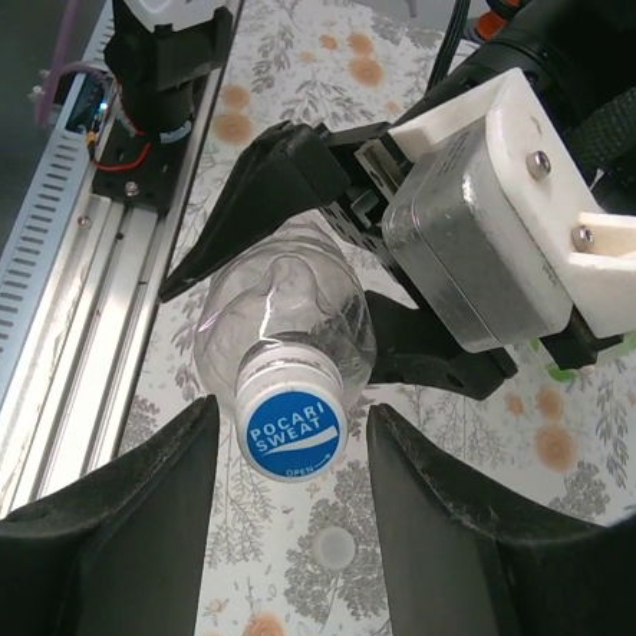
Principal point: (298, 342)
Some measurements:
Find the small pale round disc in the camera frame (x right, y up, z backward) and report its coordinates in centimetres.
(2.9, -16.1, -44.7)
